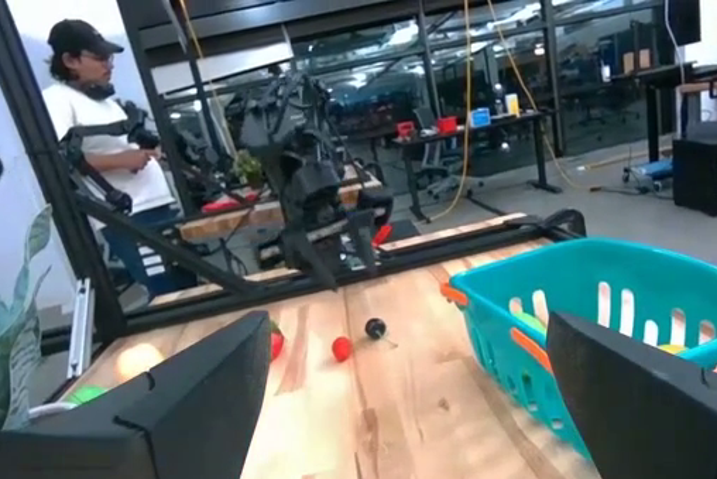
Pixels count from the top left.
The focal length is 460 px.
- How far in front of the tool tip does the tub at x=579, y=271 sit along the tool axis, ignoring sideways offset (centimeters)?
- Approx. 32 centimeters
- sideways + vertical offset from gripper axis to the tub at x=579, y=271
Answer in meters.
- 0.19 meters to the right, 0.12 meters down
